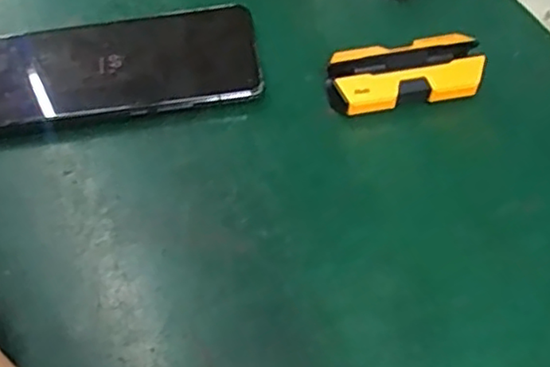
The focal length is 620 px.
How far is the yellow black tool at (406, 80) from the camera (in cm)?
33.3
